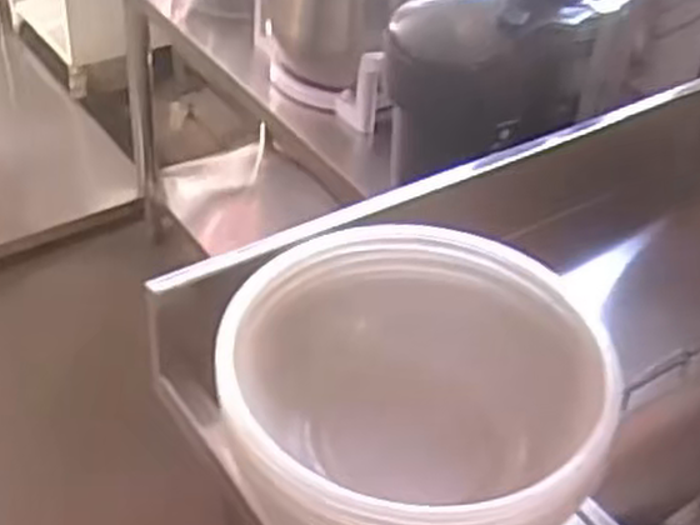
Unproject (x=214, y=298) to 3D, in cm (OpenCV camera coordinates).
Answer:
(-12.0, 3.2, 85.3)

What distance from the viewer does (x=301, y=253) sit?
84.9cm

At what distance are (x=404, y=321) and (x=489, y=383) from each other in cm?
8.9

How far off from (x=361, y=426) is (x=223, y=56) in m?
1.195

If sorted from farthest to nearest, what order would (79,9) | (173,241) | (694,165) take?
(79,9)
(173,241)
(694,165)

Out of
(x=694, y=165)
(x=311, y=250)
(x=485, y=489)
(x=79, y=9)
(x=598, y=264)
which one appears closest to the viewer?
(x=485, y=489)

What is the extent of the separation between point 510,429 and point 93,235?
69.87 inches

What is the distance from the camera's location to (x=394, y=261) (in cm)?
85.1

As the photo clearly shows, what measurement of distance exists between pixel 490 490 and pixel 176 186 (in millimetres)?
2004

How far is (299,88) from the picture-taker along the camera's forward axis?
157.3 centimetres

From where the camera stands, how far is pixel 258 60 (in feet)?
5.650

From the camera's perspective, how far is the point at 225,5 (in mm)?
1832

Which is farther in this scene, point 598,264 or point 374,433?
point 598,264

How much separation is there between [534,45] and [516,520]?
24.19 inches

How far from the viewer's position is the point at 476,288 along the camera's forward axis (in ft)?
2.726

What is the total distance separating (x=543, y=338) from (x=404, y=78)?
46.9cm

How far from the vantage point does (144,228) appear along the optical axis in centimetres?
238.5

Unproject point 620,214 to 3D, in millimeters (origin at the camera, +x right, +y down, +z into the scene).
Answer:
(348, -62, 1241)

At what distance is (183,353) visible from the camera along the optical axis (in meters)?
0.859

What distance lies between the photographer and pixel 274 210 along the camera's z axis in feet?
7.926

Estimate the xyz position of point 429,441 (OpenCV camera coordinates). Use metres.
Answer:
(0.065, 0.147, 0.796)
